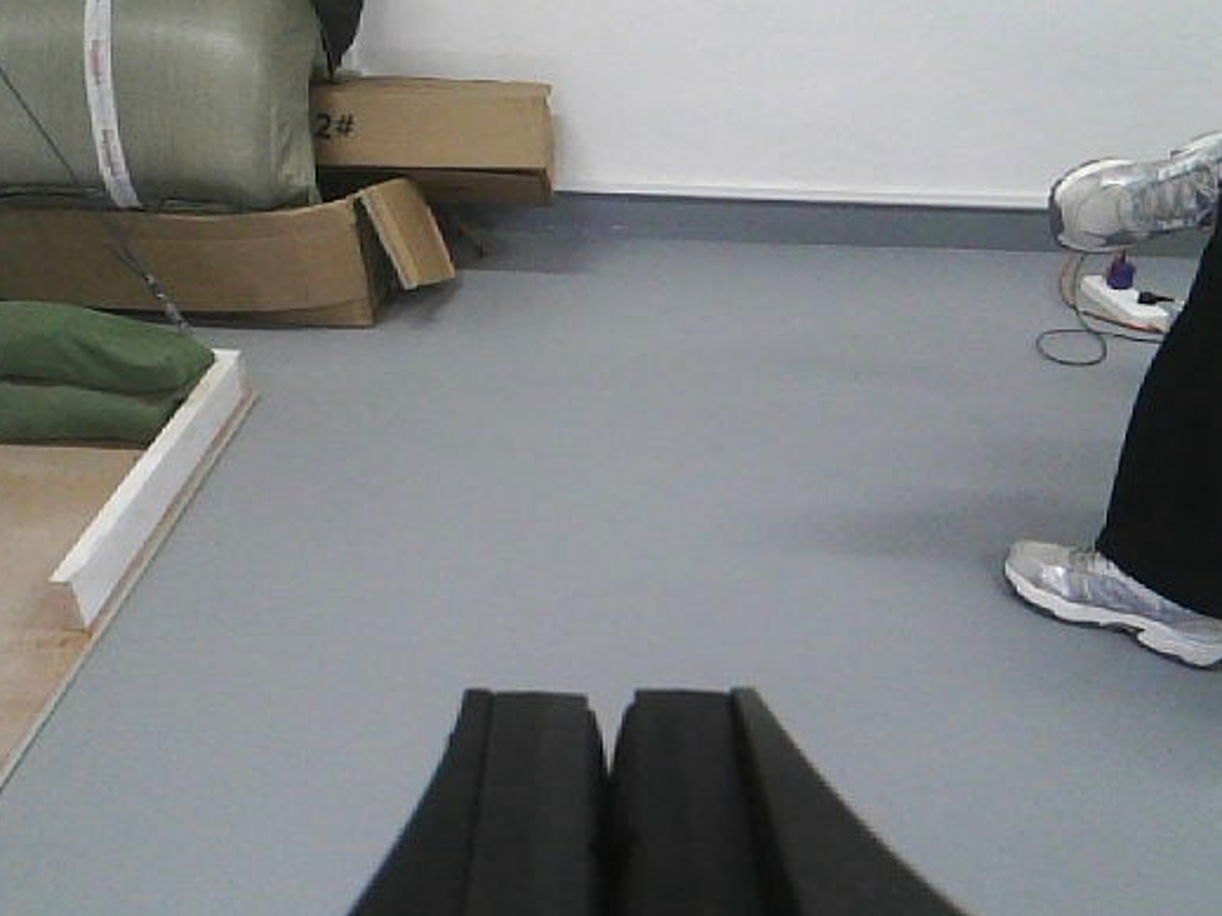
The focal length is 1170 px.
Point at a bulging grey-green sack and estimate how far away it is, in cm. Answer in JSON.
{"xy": [215, 34], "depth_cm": 211.8}
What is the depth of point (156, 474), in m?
1.71
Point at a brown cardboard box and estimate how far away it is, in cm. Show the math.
Position in the image: (472, 140)
Edges: (430, 198), (433, 81)
Span in the image = sqrt((433 - 430)^2 + (198 - 81)^2) = 117 px
Real span ≈ 24.2 cm
Depth = focal length * real span / span in the image = 1170 * 24.2 / 117 = 242.0 cm
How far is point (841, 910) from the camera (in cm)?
9.2
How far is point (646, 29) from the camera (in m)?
2.54
